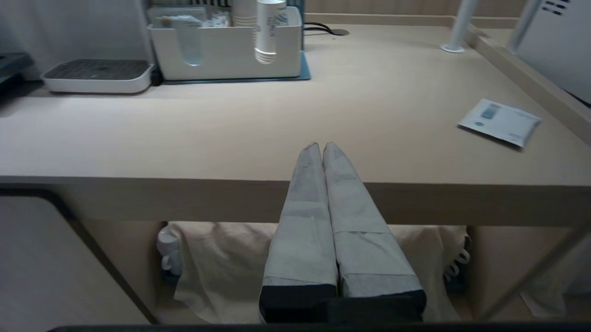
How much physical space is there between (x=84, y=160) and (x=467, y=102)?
64.5cm

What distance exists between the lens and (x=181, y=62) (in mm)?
576

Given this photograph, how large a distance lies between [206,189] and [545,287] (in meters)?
0.869

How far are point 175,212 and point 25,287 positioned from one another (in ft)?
1.431

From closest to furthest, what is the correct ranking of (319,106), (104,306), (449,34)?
1. (319,106)
2. (104,306)
3. (449,34)

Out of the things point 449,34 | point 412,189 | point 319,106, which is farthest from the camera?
point 449,34

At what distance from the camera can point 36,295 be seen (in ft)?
2.074

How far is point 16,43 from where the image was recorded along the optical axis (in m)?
0.547

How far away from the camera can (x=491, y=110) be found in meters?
0.525

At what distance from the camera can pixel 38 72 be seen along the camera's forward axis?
1.921 feet

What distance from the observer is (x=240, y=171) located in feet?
1.348

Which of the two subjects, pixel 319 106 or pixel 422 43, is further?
pixel 422 43

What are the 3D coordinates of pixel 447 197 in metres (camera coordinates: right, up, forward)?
(0.212, -0.039, 0.414)

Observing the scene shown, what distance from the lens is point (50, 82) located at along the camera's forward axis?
55.1 cm

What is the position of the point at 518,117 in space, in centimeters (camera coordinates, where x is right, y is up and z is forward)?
(38.3, 8.7, 50.7)

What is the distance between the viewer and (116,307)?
671mm

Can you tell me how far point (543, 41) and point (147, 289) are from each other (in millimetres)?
1021

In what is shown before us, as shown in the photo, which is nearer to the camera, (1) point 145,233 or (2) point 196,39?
(2) point 196,39

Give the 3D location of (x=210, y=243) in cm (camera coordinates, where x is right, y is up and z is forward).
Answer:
(-19.9, -17.6, 71.4)

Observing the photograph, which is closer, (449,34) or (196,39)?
(196,39)

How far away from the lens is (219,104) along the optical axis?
0.542 metres

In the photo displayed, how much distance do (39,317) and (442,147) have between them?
944 mm

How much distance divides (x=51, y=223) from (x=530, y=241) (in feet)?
2.751
